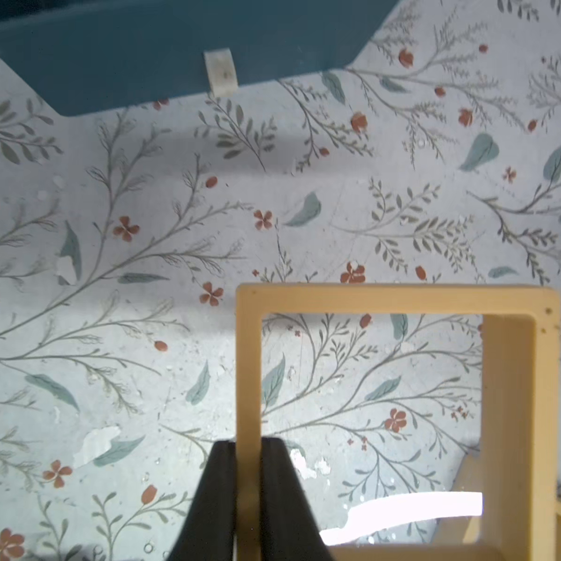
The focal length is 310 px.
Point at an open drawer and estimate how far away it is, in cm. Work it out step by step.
Position in the image: (169, 62)
Edges: (0, 58), (355, 58)
Size in the image = 355 - 0 = 355 px
True size ~ 18.3 cm
Depth = focal length * true size / size in the image = 310 * 18.3 / 355 = 16.0 cm
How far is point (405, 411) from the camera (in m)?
0.207
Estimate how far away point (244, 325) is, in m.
0.087
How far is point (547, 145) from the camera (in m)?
0.219
